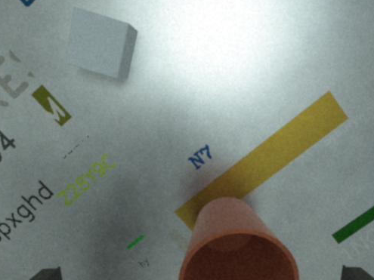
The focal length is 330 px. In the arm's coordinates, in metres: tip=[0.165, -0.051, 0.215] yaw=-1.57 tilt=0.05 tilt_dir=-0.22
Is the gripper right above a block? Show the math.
Block: pixel (100, 44)
Going straight down, the gripper lands at: (198, 167)
Error right in the picture ≈ -0.064 m
Error up in the picture ≈ 0.095 m
Picture right, in the arm's axes = (cos(yaw), sin(yaw)) = (cos(-1.57), sin(-1.57)) = (0.001, -1.000)
Picture up, in the arm's axes = (-sin(yaw), cos(yaw)) = (1.000, 0.001)
Move = error right * picture right + error up * picture up = -0.064 * (0.001, -1.000) + 0.095 * (1.000, 0.001) = (0.095, 0.064) m
Target = tip + move = (0.165, -0.051) + (0.095, 0.064) = (0.260, 0.013) m
Length of the move = sqrt(0.095^2 + 0.064^2) = 0.115 m
Lined up (within 0.02 m)? 0.115 >= 0.02, so no
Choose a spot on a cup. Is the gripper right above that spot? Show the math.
Cup: pixel (236, 270)
Going straight down, the gripper lands at: (198, 167)
Error right in the picture ≈ 0.031 m
Error up in the picture ≈ -0.080 m
Picture right, in the arm's axes = (cos(yaw), sin(yaw)) = (cos(-1.57), sin(-1.57)) = (0.001, -1.000)
Picture up, in the arm's axes = (-sin(yaw), cos(yaw)) = (1.000, 0.001)
Move = error right * picture right + error up * picture up = 0.031 * (0.001, -1.000) + (-0.080) * (1.000, 0.001) = (-0.080, -0.031) m
Target = tip + move = (0.165, -0.051) + (-0.080, -0.031) = (0.085, -0.082) m
Length of the move = sqrt((-0.080)^2 + (-0.031)^2) = 0.086 m
Lined up (within 0.02 m)? 0.086 >= 0.02, so no
